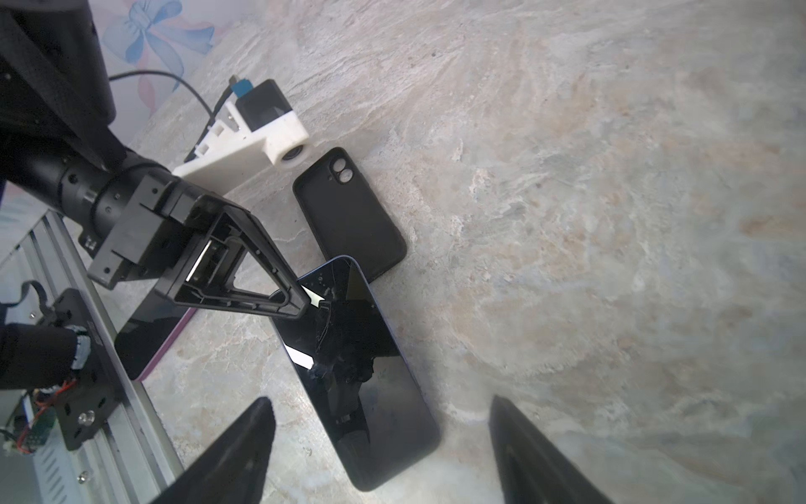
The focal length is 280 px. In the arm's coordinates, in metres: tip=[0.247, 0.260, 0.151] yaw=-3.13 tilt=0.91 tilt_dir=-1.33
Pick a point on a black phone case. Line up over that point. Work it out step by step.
Black phone case: pixel (349, 213)
Going straight down, the gripper lands at: (431, 396)
Gap right in the picture ≈ -0.073 m
Gap up in the picture ≈ 0.163 m
Picture right, in the arm's axes = (cos(yaw), sin(yaw)) = (cos(-3.13), sin(-3.13)) = (-1.000, -0.012)
Picture up, in the arm's axes = (-sin(yaw), cos(yaw)) = (0.012, -1.000)
Move = gap right × picture right + gap up × picture up = -0.073 × (-1.000, -0.012) + 0.163 × (0.012, -1.000) = (0.075, -0.162) m
New position = tip + move = (0.247, 0.260) + (0.075, -0.162) = (0.322, 0.098) m
Distance to move = √(0.075² + (-0.162)²) = 0.179 m
Lined up before moving (within 0.02 m)? 0.179 ≥ 0.02, so no
